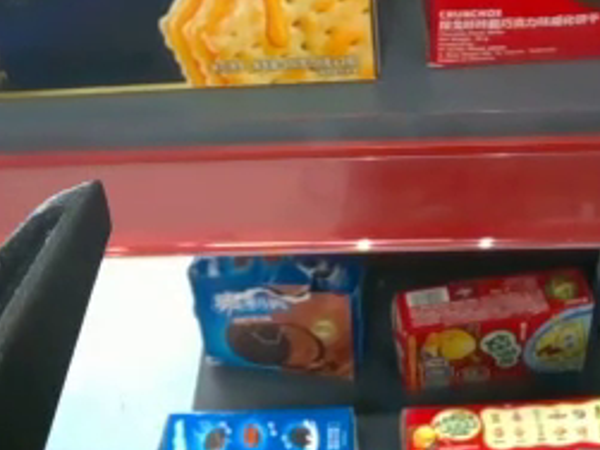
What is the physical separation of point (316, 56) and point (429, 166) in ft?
0.174

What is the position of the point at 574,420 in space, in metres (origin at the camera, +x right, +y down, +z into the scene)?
(0.181, 0.129, 0.517)

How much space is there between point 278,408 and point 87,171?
353 millimetres

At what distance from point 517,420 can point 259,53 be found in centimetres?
34.9

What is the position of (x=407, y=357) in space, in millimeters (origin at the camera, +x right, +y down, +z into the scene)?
(77, 95, 570)

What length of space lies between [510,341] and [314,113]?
338mm

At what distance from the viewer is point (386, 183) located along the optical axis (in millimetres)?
273

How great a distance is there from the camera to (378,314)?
1.927 ft

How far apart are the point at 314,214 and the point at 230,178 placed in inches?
1.22

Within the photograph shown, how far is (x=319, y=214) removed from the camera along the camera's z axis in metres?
0.280

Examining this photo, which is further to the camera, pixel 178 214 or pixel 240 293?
pixel 240 293

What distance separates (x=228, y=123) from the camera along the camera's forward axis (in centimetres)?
27.9

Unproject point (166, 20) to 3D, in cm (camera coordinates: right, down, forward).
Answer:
(-4.3, -6.6, 26.8)

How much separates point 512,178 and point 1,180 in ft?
0.586

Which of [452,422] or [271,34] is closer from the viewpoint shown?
[271,34]

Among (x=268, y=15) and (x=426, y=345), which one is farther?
(x=426, y=345)

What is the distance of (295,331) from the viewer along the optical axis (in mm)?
571

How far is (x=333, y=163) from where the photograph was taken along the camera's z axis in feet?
0.892

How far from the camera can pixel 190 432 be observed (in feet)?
1.789

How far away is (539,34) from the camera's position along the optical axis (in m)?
0.270

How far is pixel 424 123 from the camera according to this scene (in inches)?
10.64
